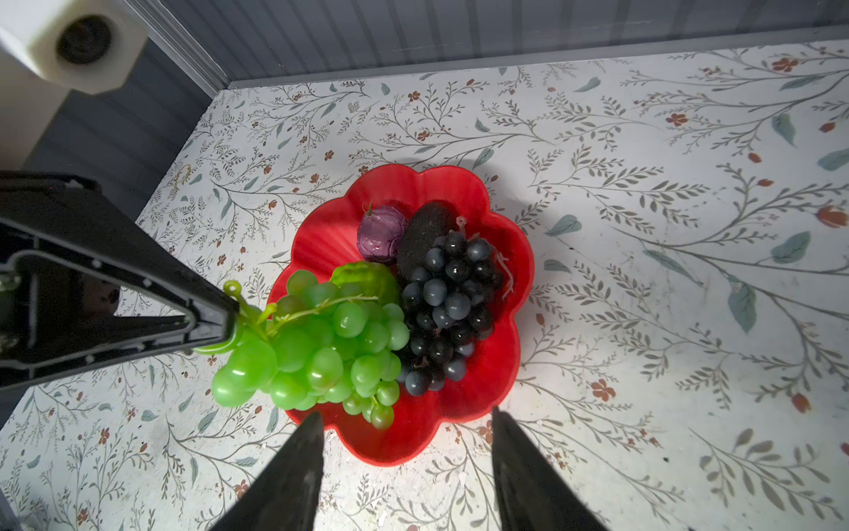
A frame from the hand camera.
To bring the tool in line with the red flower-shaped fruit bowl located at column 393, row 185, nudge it left.
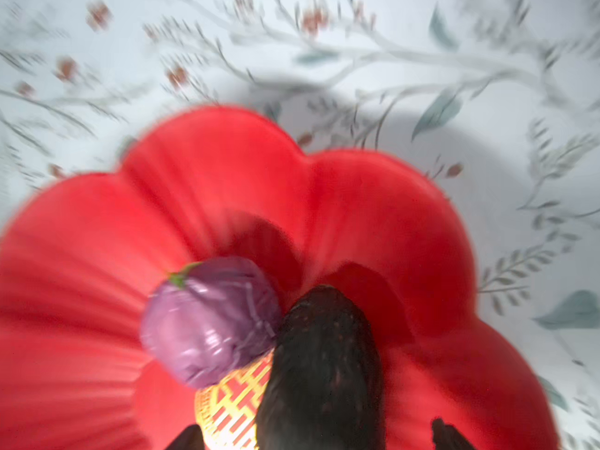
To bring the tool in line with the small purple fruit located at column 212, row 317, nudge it left.
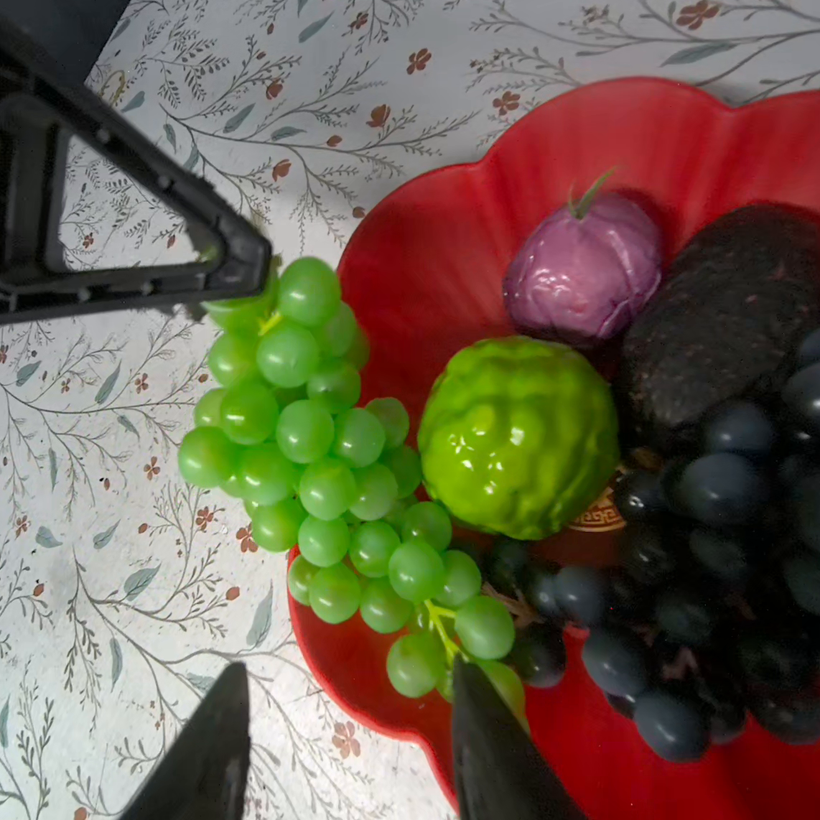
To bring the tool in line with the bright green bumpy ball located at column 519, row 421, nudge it right.
